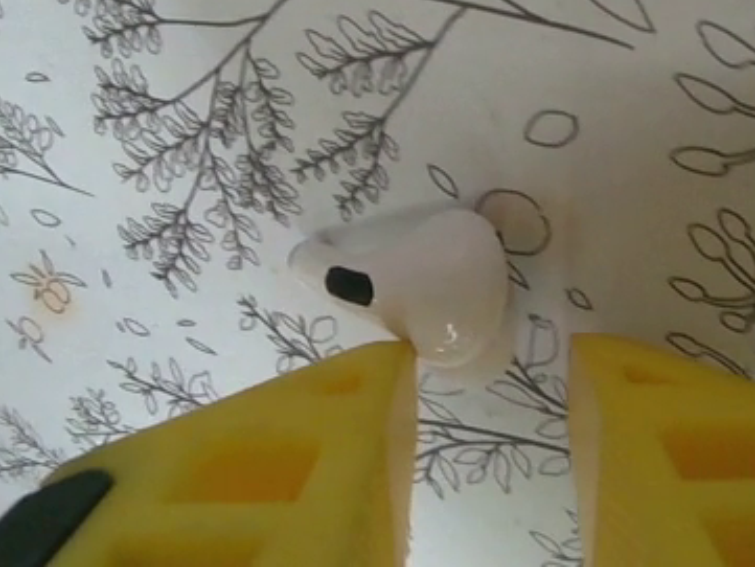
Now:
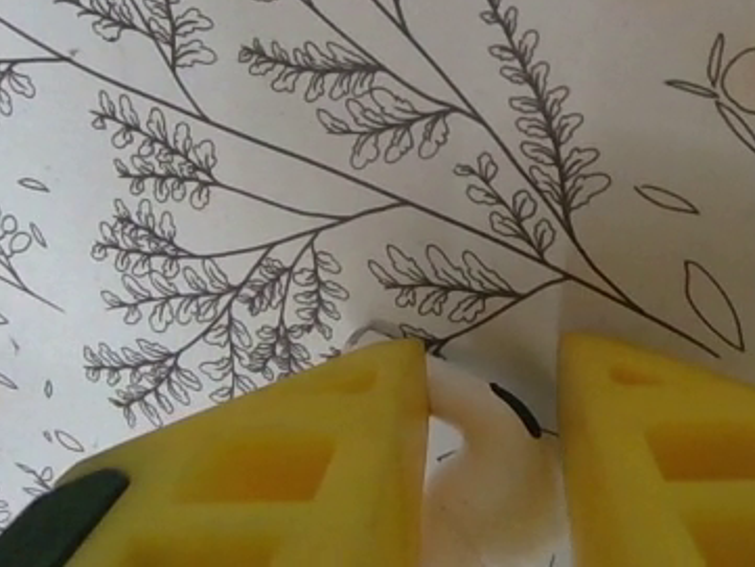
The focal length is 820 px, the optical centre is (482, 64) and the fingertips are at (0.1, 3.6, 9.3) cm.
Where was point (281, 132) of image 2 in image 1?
out of view
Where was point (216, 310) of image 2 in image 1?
[199, 153]
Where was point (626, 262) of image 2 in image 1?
out of view
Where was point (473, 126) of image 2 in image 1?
out of view
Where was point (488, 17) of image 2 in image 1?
out of view
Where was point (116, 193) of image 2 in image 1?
[93, 61]
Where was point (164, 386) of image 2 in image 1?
[185, 246]
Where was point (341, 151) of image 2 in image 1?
out of view
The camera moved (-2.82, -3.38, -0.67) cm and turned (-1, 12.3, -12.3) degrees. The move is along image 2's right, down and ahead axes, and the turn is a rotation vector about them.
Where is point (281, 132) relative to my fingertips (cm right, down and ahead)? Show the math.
Match in image 1: out of view, so can't triangulate
Estimated depth ≈ 9.7 cm
Right of the camera = (x − centre x) × depth / focal length = (281 − 482) × 9.7 / 820 = -2.4 cm
Down from the camera = (y − centre y) × depth / focal length = (132 − 64) × 9.7 / 820 = 0.8 cm
From the fingertips = (right, down, depth) − fingertips = (-2.4, 0.8, 9.7) − (0.1, 3.6, 9.3) = (-2.5, -2.8, 0.4) cm
If I closed now, would that point be between the fingertips? no
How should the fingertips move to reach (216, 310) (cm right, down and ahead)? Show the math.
Match in image 1: (199, 153)
Lens distortion: small
Without the rotation = (199, 153) rotated by (1, -12.3, 12.3) degrees = (-28, 58)
Parallax in y = 58 − 310 = -252 px
Pixels from centre = 58 − 64 = -6 px
Depth = (focal length × move down − pixels from centre × move ahead) / parallax = (820 × (-3.38) − (-6) × (-0.67)) / (-252) = (-2771.6 − 4.02) / (-252) = -2775.62 / (-252) = 11.0 cm
Right of the camera = (x − centre x) × depth / focal length = (216 − 482) × 11.0 / 820 = -3.6 cm
Down from the camera = (y − centre y) × depth / focal length = (310 − 64) × 11.0 / 820 = 3.3 cm
From the fingertips = (right, down, depth) − fingertips = (-3.6, 3.3, 11.0) − (0.1, 3.6, 9.3) = (-3.7, -0.3, 1.7) cm
If I closed now, would that point be between the fingertips? no
